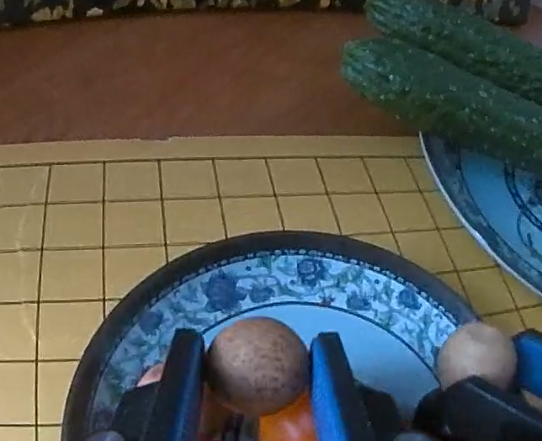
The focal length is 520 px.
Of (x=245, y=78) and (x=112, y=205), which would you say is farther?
(x=245, y=78)

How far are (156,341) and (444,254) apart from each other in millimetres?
126

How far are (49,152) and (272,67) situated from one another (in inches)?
5.30

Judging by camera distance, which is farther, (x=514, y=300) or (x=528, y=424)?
(x=514, y=300)

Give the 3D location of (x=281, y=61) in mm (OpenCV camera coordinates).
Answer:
(6, -92, 288)

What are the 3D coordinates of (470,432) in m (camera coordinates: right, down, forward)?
(0.051, 0.054, 0.118)

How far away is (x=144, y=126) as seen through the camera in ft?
0.767

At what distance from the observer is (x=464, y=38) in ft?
0.781

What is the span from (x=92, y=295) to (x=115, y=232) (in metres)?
0.029

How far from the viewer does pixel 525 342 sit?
13.4 centimetres

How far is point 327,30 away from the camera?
1.054 feet

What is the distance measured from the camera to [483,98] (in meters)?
0.205

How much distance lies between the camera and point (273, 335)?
11.5 cm

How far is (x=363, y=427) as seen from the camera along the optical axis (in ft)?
0.278

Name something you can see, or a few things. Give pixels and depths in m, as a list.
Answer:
- floral plate (341, 288): 0.184 m
- small brown round fruit (257, 365): 0.110 m

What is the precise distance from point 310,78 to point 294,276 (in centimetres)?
14.0

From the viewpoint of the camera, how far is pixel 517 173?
249mm
